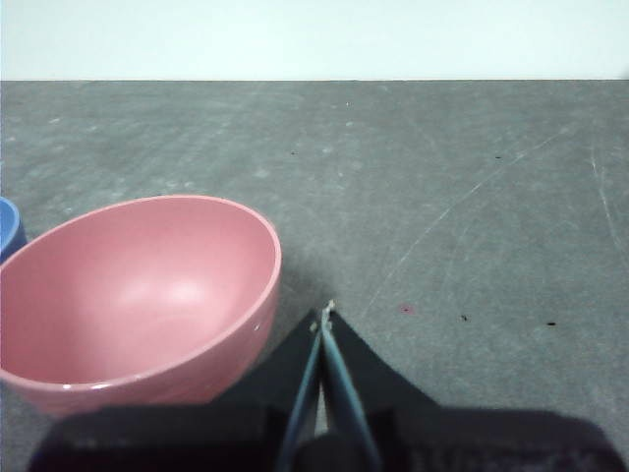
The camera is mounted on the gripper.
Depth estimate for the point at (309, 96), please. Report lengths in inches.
Approximately 26.2 inches.
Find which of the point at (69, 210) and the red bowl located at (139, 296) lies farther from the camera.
The point at (69, 210).
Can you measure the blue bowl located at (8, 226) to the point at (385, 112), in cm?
Approximately 45.1 centimetres.
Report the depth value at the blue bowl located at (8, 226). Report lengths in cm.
Approximately 29.1 centimetres.
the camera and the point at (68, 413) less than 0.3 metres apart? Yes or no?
Yes.
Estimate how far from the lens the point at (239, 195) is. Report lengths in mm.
Approximately 429 millimetres.
